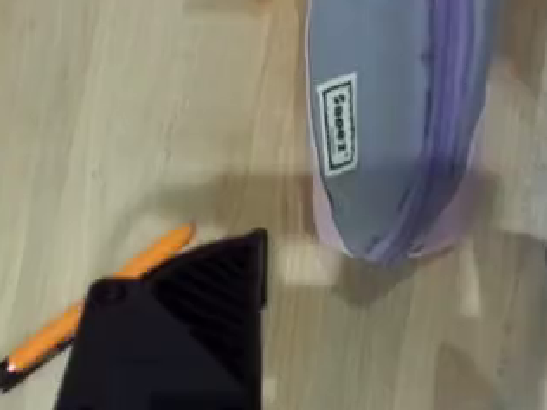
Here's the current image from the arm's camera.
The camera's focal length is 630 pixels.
Need depth of the spot at pixel column 37, row 296 from the camera. Tell me briefly.
Roughly 322 mm from the viewpoint.
Need depth of the spot at pixel column 212, row 64 from the camera. Tell me briefly.
Roughly 325 mm from the viewpoint.
Need depth of the spot at pixel column 459, row 76 from the camera. Tell me briefly.
Roughly 227 mm from the viewpoint.
Need depth of the spot at pixel column 92, row 40 from the camera. Tell me briefly.
Roughly 332 mm from the viewpoint.
Need depth of the spot at pixel column 392, row 203 from the camera. Tell me briefly.
Roughly 238 mm from the viewpoint.
Need depth of the spot at pixel column 386, row 369 from the camera. Tell me briefly.
Roughly 306 mm from the viewpoint.
Camera distance of the spot at pixel column 393, row 37? Tell me briefly.
Approximately 237 mm.
How far do you reckon the spot at pixel column 37, row 296 is from the spot at pixel column 392, row 203? Answer in a sentence.
That's roughly 192 mm.
